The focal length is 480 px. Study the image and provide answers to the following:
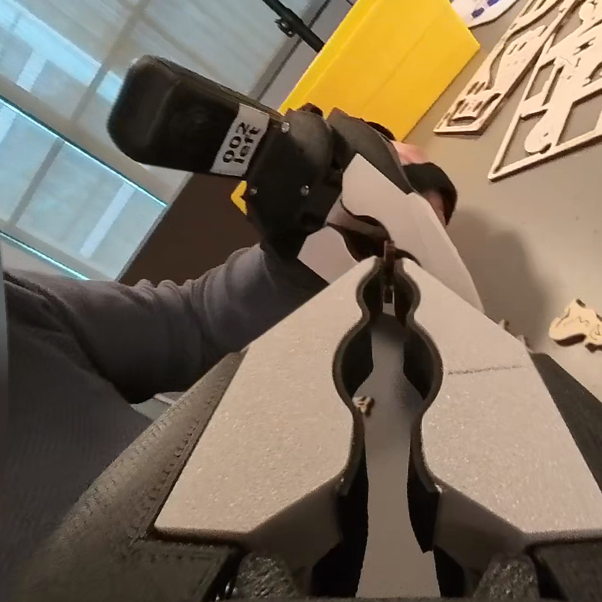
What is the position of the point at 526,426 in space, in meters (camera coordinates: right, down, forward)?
(0.038, 0.021, 0.074)

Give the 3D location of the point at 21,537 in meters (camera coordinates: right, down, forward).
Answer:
(-0.147, 0.130, 0.298)

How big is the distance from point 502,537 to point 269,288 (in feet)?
1.186

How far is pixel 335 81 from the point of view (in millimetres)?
447

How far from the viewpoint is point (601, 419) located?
0.073 meters

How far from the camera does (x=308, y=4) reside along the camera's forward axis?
103.25 inches

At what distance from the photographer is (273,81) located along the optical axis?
2.775 m

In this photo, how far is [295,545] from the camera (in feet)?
0.226

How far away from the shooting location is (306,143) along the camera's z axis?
0.857ft

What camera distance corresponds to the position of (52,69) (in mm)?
2833

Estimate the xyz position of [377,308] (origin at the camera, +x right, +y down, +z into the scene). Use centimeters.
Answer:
(2.2, 0.2, 12.7)

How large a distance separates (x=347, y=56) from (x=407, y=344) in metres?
0.403

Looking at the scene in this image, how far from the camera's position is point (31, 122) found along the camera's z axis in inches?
116.72

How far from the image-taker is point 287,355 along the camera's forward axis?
3.84 inches
